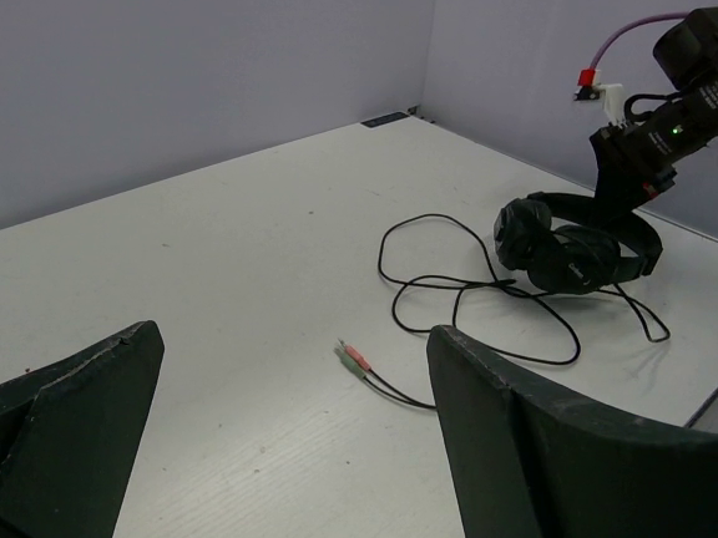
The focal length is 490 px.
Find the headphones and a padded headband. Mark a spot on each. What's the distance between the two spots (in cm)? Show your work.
Headphones: at (572, 259), depth: about 49.5 cm
Padded headband: at (631, 228), depth: about 56.6 cm
Gap in the image plane: about 11.5 cm
Depth gap = 56.6 - 49.5 = 7.1 cm
Straight-line distance = sqrt(gap in the image plane^2 + depth gap^2) = sqrt(11.5^2 + 7.1^2) = 13.5 cm
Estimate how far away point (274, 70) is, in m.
0.804
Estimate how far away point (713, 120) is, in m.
0.489
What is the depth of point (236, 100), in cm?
79.1
